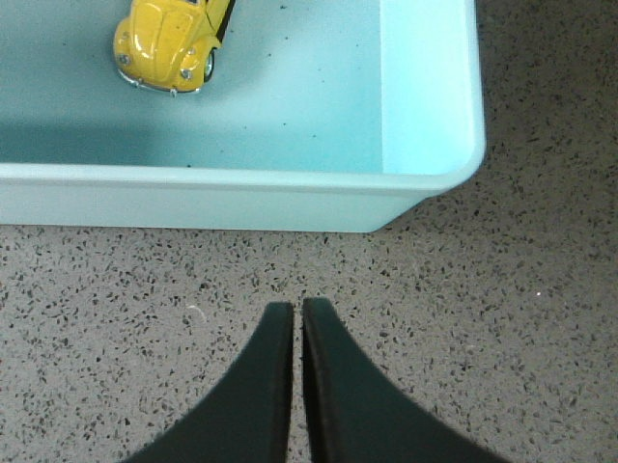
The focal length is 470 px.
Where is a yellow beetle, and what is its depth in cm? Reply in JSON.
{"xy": [166, 40], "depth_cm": 22.1}
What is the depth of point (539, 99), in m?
0.245
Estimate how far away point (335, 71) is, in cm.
24.6
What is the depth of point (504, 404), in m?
0.207
